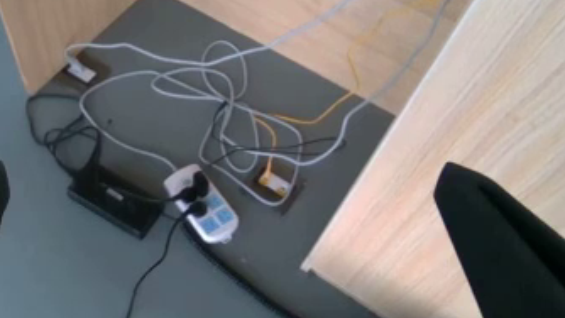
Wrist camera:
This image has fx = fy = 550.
Question: How far away does the white power strip @ (208, 215) sit from the point where this was shot?
Answer: 1100 mm

Question: Range to the point at (381, 146)?
Answer: 741 mm

Question: What's the length of the vector from the white power strip @ (208, 215) to the point at (158, 104)?
Answer: 287 mm

Question: How much distance separates the camera from the point at (107, 2)?
Answer: 1258 mm

Question: Given 600 mm, is the point at (241, 183) nearer the camera than that? Reply YES or NO.
Answer: NO

Question: Which one is deeper in the image, the point at (158, 104) or the point at (24, 222)?
Answer: the point at (158, 104)

